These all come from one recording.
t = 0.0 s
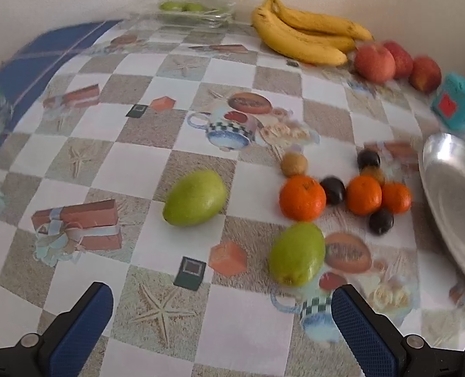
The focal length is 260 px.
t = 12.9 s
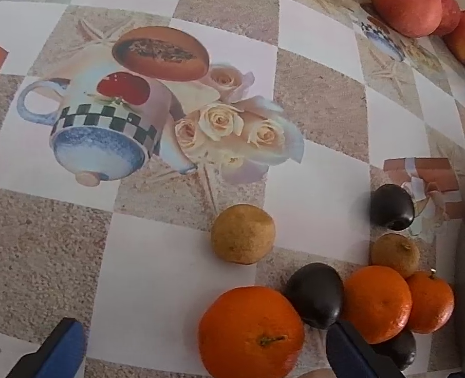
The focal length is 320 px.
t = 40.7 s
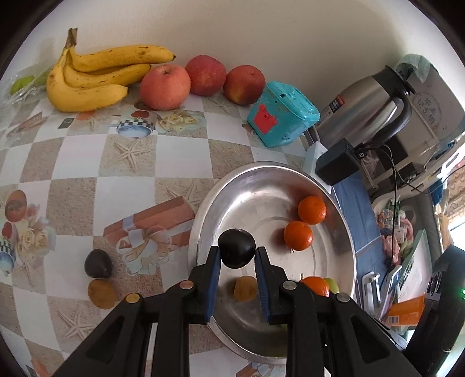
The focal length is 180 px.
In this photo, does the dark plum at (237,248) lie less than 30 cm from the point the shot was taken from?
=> Yes
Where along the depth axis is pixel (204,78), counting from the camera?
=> Roughly 22.5 cm from the viewpoint.
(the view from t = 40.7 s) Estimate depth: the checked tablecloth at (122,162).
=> 16.3 cm, roughly.
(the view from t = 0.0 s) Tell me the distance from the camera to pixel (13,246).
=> I'd estimate 18.5 cm.
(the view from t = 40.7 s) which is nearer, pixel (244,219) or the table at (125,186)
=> That's the table at (125,186).
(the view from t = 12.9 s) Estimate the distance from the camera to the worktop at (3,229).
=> I'd estimate 10.8 cm.
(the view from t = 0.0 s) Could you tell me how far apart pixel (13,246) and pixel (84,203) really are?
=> About 8.9 cm.
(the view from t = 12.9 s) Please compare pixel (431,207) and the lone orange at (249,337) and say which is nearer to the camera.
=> That would be the lone orange at (249,337).
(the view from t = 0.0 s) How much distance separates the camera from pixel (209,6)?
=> The camera is 43.2 cm from pixel (209,6).
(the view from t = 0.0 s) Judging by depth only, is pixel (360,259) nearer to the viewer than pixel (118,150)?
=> Yes
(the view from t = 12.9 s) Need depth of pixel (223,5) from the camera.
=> About 18.6 cm from the camera.
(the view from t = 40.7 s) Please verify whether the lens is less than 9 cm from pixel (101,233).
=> No
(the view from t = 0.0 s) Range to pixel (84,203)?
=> 21.9 cm or so.
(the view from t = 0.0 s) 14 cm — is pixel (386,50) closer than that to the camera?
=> No
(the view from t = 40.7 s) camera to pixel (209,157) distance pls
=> Around 21.4 cm.
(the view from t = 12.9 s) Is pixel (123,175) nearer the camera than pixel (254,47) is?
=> Yes
